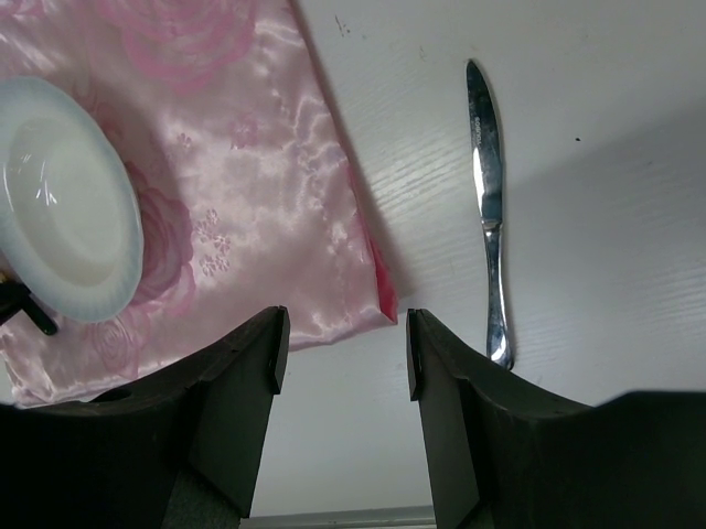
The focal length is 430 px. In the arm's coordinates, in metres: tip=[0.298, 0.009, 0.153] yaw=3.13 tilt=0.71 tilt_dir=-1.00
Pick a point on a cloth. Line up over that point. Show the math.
Cloth: at (202, 90)
Going straight down, the gripper lands at: (451, 234)
Offset right in the picture ~ -0.180 m
Offset up in the picture ~ 0.089 m
Picture right, in the arm's axes = (cos(yaw), sin(yaw)) = (cos(3.13), sin(3.13)) = (-1.000, 0.012)
Picture up, in the arm's axes = (-sin(yaw), cos(yaw)) = (-0.012, -1.000)
Move = offset right * picture right + offset up * picture up = -0.180 * (-1.000, 0.012) + 0.089 * (-0.012, -1.000) = (0.179, -0.091) m
Target = tip + move = (0.298, 0.009) + (0.179, -0.091) = (0.477, -0.082) m
Distance to move = sqrt(0.179**2 + (-0.091)**2) = 0.201 m
Already lined up (within 0.02 m)? 0.201 >= 0.02, so no
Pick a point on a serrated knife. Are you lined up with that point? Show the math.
Serrated knife: at (483, 123)
Going straight down, the gripper lands at: (451, 234)
Offset right in the picture ~ 0.015 m
Offset up in the picture ~ 0.065 m
Picture right, in the arm's axes = (cos(yaw), sin(yaw)) = (cos(3.13), sin(3.13)) = (-1.000, 0.012)
Picture up, in the arm's axes = (-sin(yaw), cos(yaw)) = (-0.012, -1.000)
Move = offset right * picture right + offset up * picture up = 0.015 * (-1.000, 0.012) + 0.065 * (-0.012, -1.000) = (-0.016, -0.065) m
Target = tip + move = (0.298, 0.009) + (-0.016, -0.065) = (0.282, -0.056) m
Distance to move = sqrt((-0.016)**2 + (-0.065)**2) = 0.067 m
Lined up (within 0.02 m)? 0.067 >= 0.02, so no
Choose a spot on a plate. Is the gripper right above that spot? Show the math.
Plate: at (72, 241)
Going straight down, the gripper lands at: (451, 234)
Offset right in the picture ~ -0.366 m
Offset up in the picture ~ -0.042 m
Picture right, in the arm's axes = (cos(yaw), sin(yaw)) = (cos(3.13), sin(3.13)) = (-1.000, 0.012)
Picture up, in the arm's axes = (-sin(yaw), cos(yaw)) = (-0.012, -1.000)
Move = offset right * picture right + offset up * picture up = -0.366 * (-1.000, 0.012) + (-0.042) * (-0.012, -1.000) = (0.367, 0.038) m
Target = tip + move = (0.298, 0.009) + (0.367, 0.038) = (0.665, 0.047) m
Distance to move = sqrt(0.367**2 + 0.038**2) = 0.369 m
Lined up (within 0.02 m)? 0.369 >= 0.02, so no
